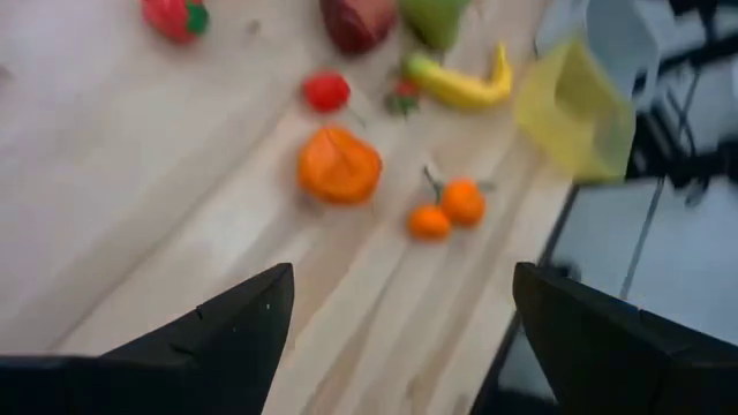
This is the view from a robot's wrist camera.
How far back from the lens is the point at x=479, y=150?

about 47.6 cm

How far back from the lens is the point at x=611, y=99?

about 56.2 cm

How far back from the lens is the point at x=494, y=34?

about 51.1 cm

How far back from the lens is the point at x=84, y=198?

about 26.2 cm

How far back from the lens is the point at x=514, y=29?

about 53.6 cm

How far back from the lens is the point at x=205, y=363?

about 6.0 cm

